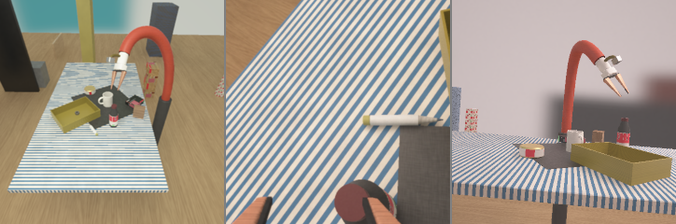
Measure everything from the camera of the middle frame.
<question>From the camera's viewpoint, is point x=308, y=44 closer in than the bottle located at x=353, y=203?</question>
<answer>no</answer>
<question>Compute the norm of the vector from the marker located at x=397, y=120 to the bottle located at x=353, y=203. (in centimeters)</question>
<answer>18.4 centimetres</answer>
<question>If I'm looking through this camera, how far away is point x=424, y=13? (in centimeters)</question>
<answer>44.4 centimetres</answer>
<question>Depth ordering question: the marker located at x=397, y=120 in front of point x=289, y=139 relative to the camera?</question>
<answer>yes</answer>
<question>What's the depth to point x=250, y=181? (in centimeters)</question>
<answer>41.8 centimetres</answer>
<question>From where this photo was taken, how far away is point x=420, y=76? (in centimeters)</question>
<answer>40.1 centimetres</answer>
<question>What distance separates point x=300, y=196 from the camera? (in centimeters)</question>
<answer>38.2 centimetres</answer>
